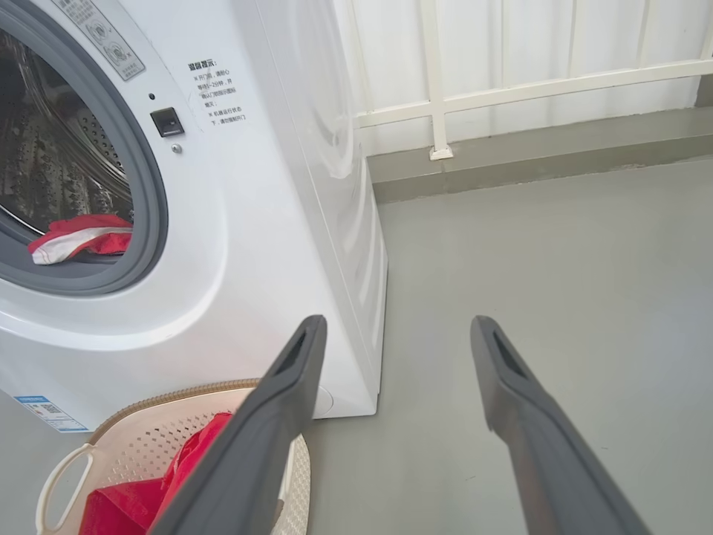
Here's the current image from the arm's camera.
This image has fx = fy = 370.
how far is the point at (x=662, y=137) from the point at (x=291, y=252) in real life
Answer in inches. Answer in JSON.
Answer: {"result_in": 43.8}
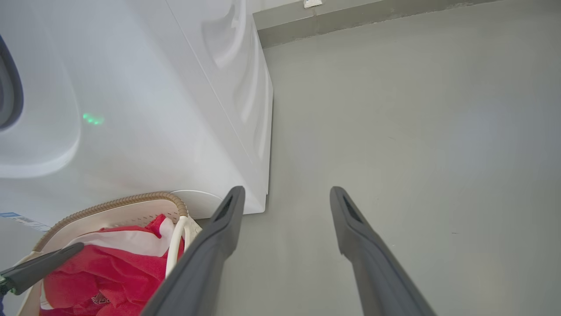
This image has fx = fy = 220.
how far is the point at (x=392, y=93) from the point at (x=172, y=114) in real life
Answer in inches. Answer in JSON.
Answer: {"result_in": 20.9}
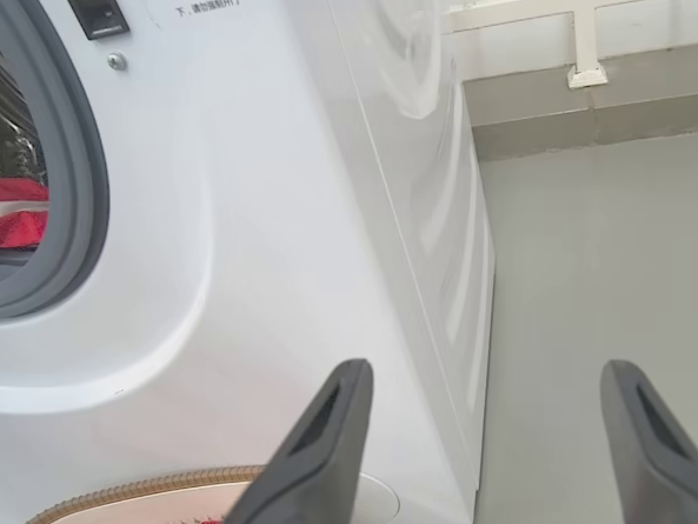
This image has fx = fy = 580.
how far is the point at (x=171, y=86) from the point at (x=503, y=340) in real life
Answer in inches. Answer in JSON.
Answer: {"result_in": 19.4}
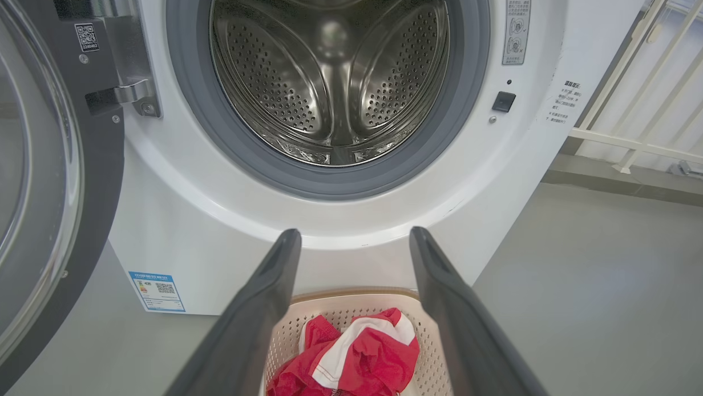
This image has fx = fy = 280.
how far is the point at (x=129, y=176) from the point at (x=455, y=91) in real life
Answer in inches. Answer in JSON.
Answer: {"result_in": 16.3}
